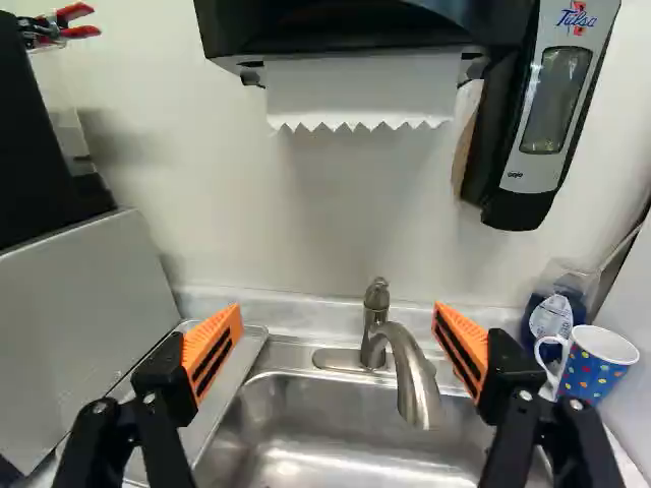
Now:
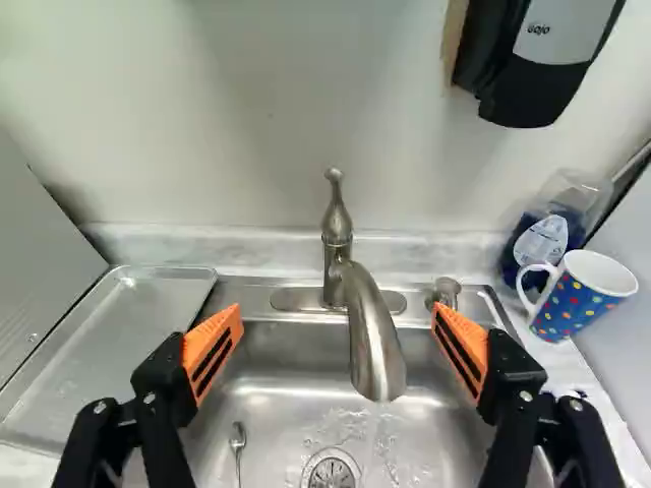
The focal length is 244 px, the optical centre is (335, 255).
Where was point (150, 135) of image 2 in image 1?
[243, 223]
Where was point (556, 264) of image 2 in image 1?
[567, 337]
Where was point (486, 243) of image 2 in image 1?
[505, 317]
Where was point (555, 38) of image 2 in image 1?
[528, 178]
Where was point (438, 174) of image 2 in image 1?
[456, 258]
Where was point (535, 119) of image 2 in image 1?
[523, 225]
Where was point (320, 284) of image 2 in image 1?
[358, 346]
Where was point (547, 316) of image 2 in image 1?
[567, 386]
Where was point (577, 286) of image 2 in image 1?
[585, 355]
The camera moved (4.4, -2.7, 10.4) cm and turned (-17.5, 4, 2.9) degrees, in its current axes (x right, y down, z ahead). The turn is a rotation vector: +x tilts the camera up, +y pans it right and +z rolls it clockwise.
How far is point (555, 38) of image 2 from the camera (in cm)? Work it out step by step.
Same point in image 1: (528, 178)
Lens distortion: too large to triangulate
Depth by eye ≈ 20.7 cm
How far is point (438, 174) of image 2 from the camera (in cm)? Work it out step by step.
Same point in image 1: (456, 258)
Lens distortion: small
With the camera's turn undone = (456, 258) rotated by (17.5, -4, -2.9) degrees = (439, 177)
Parallax in y = 177 - 174 = 3 px, too small to triangulate
Depth by eye ≈ 40.0 cm
